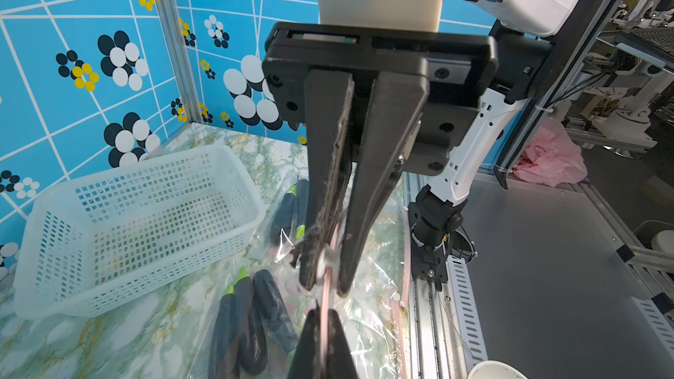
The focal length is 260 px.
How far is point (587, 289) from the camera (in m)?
0.544
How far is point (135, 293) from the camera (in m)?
0.441
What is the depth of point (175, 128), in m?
0.880
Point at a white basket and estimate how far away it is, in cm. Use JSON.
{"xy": [126, 228], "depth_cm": 55.9}
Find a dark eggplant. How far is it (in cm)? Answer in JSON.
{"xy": [268, 297], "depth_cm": 44.8}
